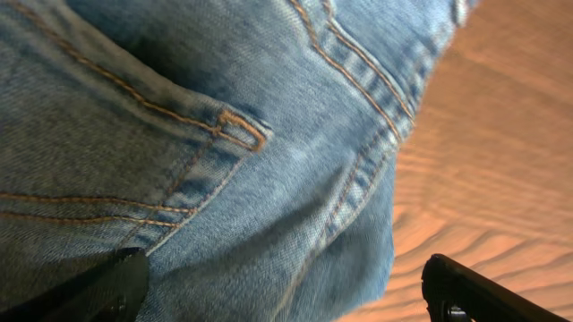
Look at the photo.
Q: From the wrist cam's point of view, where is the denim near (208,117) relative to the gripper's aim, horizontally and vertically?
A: Left 3.0 centimetres / up 3.8 centimetres.
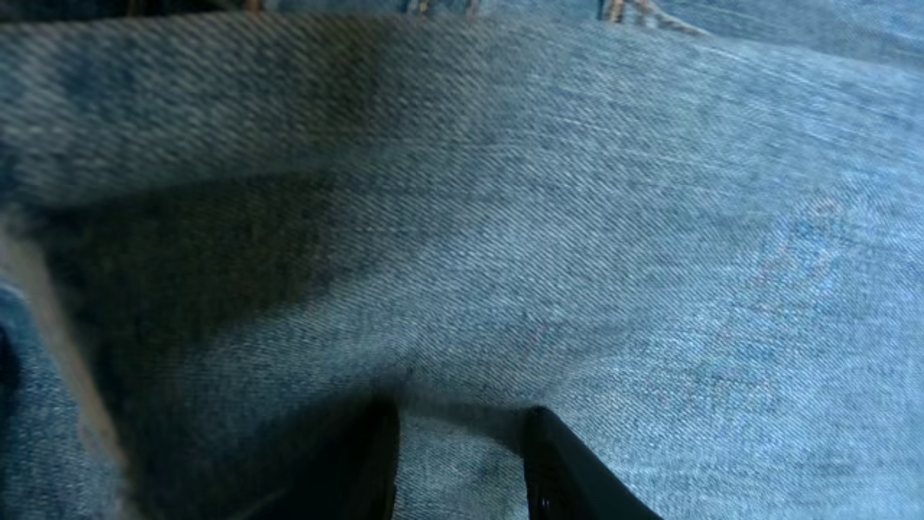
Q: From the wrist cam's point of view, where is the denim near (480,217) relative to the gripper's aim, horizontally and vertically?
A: Right 0.4 centimetres / up 4.2 centimetres.
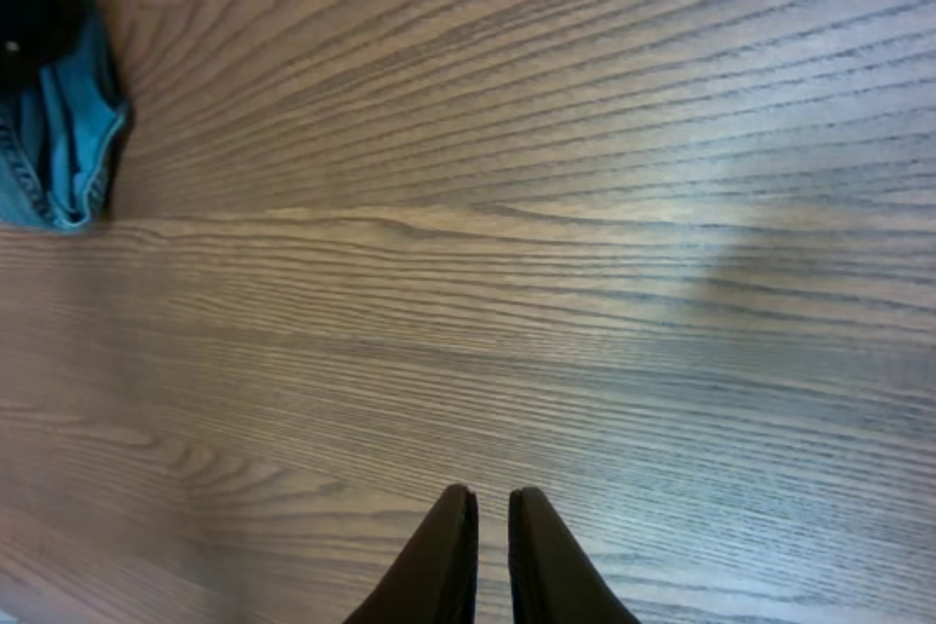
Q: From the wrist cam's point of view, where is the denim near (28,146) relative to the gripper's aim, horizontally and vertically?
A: Left 31.0 centimetres / up 1.6 centimetres.
